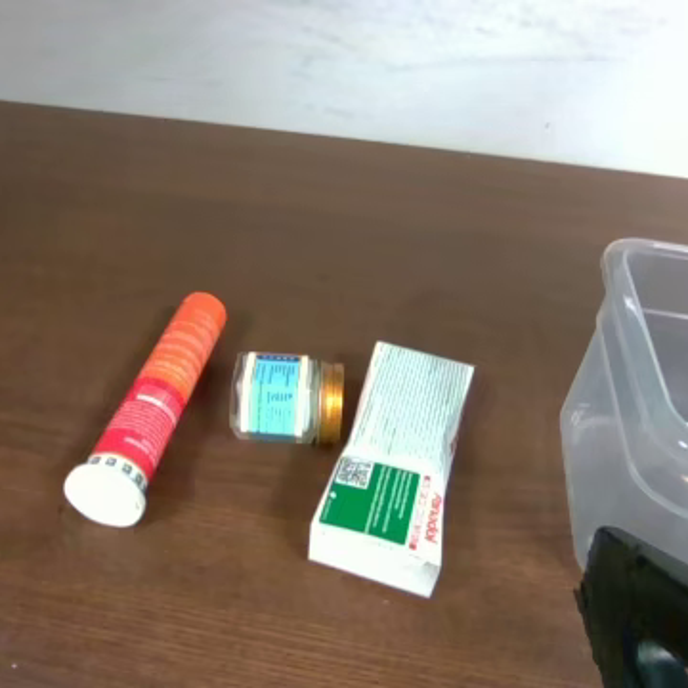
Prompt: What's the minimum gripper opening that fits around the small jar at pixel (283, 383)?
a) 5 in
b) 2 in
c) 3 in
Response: b

